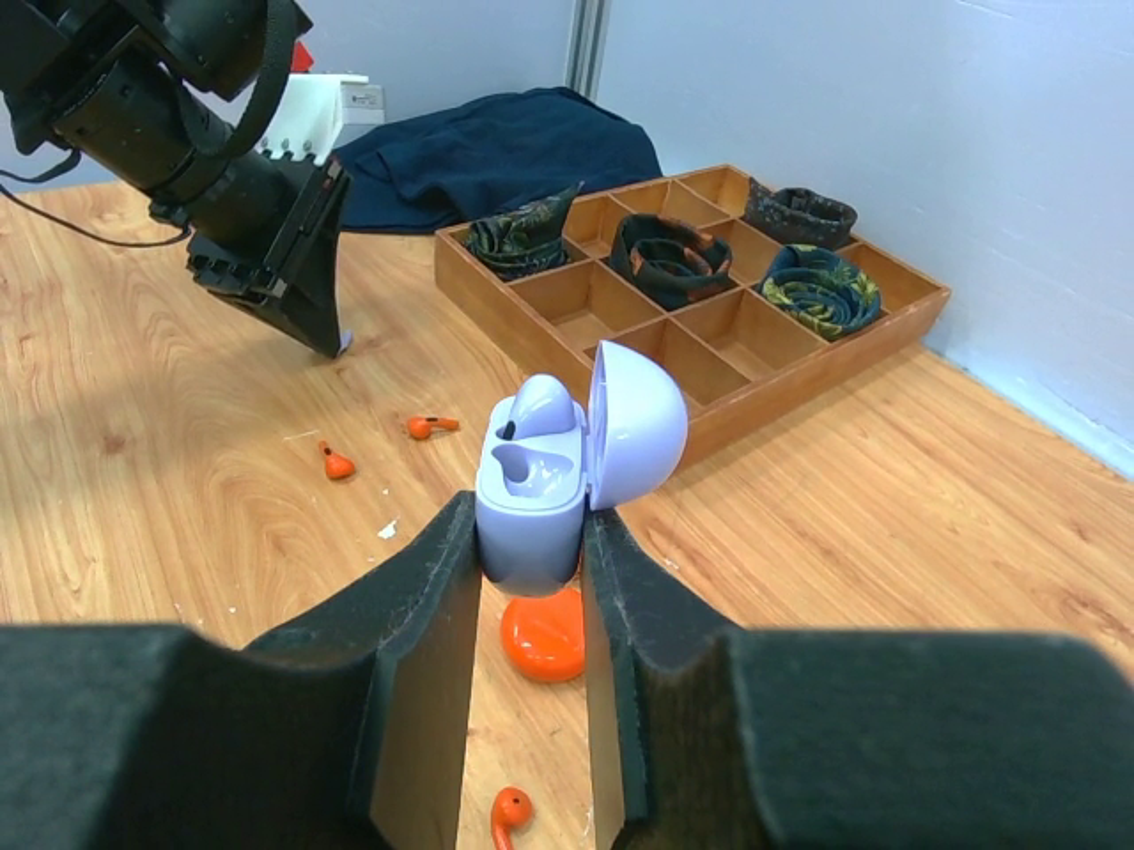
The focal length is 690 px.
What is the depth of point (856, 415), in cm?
51.4
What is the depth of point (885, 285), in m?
0.605
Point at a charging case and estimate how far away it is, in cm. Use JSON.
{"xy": [537, 482], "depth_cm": 13.0}
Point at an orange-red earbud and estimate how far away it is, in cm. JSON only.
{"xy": [514, 810], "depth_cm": 28.0}
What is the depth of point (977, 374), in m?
0.602
